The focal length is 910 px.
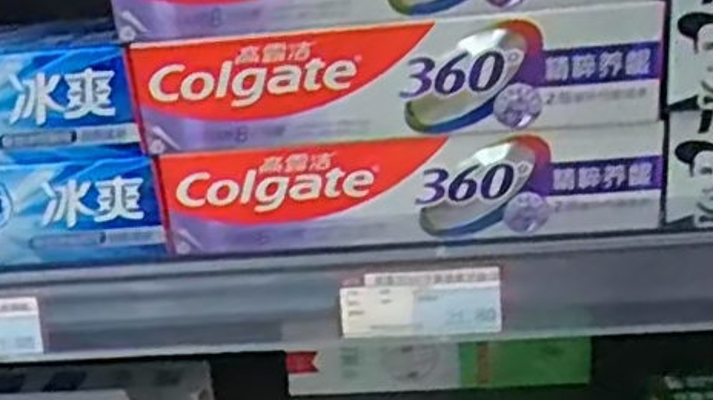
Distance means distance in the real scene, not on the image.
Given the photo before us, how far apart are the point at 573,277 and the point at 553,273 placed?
0.033ft

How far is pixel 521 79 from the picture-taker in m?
0.392

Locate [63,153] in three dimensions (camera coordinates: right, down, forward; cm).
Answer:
(-13.6, -2.2, 41.8)

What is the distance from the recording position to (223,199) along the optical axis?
16.64 inches

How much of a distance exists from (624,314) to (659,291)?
0.067 ft

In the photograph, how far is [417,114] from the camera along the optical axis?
40.3cm

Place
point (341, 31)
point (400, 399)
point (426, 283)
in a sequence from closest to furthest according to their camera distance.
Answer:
point (341, 31), point (426, 283), point (400, 399)

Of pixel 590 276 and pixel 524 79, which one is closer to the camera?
pixel 524 79

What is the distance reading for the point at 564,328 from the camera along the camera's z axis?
1.418 ft

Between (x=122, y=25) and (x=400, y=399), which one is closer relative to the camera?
(x=122, y=25)

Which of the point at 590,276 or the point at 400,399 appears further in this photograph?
the point at 400,399

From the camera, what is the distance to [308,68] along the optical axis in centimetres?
39.5

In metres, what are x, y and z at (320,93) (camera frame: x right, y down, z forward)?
(-0.016, -0.047, 0.400)

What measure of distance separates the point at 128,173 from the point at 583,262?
218mm

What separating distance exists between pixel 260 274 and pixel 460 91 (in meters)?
0.130

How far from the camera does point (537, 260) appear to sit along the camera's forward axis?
1.411ft

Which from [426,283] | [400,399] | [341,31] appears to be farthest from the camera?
[400,399]

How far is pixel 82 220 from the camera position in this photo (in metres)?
0.431

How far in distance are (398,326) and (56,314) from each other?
0.559 feet

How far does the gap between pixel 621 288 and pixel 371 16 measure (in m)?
0.176

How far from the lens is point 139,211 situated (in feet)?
1.405

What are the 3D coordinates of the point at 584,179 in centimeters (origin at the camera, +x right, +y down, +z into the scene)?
(10.4, -0.9, 41.8)

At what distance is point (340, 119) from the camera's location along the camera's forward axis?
406 millimetres
